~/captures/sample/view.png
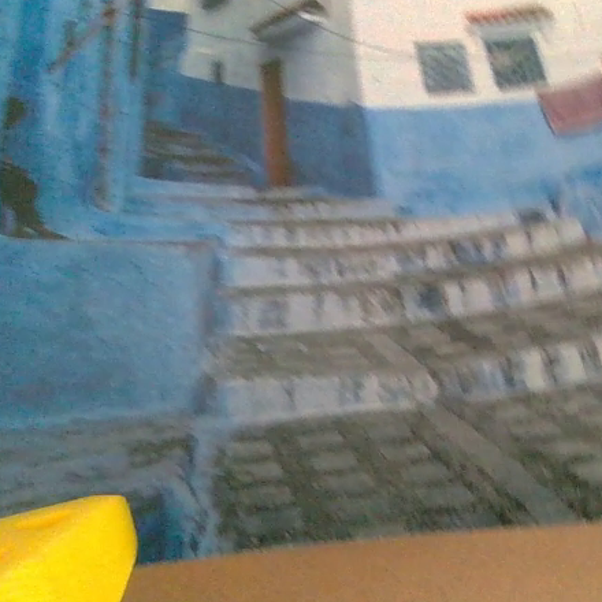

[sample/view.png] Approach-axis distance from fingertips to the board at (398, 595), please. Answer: About 3.8 centimetres
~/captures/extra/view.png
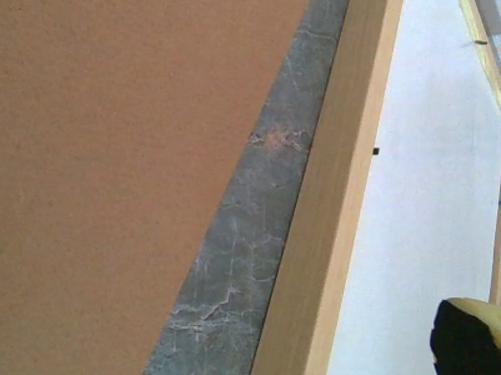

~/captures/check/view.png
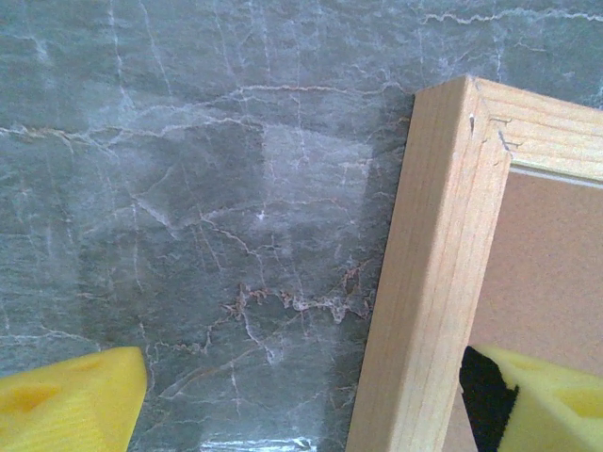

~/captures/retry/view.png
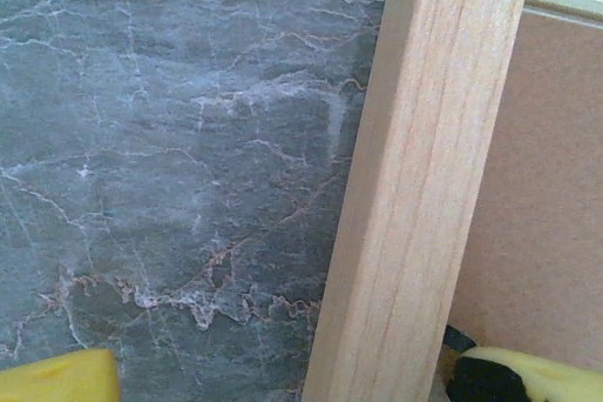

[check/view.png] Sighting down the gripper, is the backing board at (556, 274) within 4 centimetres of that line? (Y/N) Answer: N
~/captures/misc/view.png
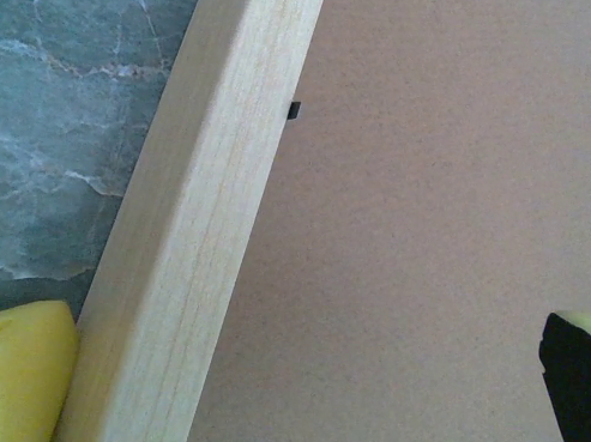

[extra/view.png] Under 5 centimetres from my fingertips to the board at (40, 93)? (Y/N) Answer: N
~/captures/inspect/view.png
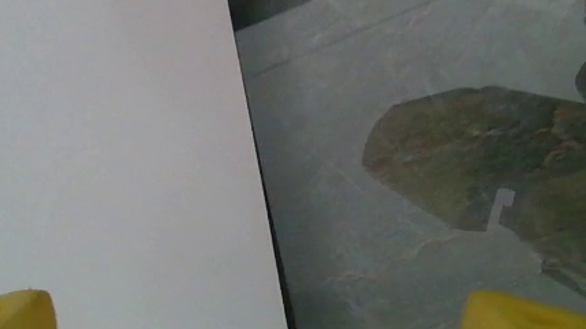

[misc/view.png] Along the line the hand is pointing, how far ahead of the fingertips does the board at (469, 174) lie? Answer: About 10.4 centimetres
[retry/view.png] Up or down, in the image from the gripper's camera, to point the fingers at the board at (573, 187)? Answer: Up
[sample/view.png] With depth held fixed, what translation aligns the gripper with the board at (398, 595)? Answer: 0.4 centimetres right, 6.9 centimetres down
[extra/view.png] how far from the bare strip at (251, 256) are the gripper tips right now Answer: About 12.6 centimetres
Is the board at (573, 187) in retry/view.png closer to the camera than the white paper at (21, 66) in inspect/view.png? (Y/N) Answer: Y
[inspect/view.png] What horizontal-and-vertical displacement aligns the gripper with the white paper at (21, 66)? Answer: 9.0 centimetres left, 0.1 centimetres up
